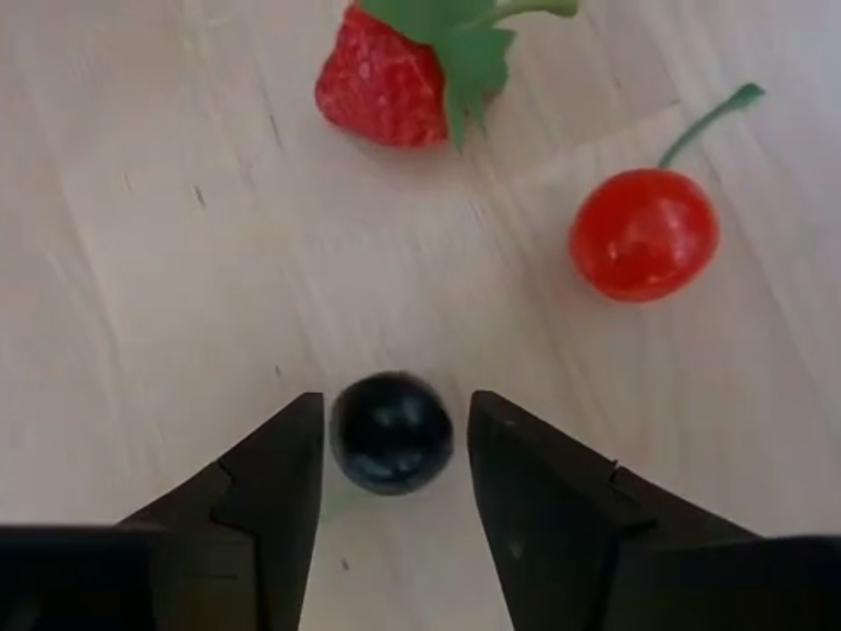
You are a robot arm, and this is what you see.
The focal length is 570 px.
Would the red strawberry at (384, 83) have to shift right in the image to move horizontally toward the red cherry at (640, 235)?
yes
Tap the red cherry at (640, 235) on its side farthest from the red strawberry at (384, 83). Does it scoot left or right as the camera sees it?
left
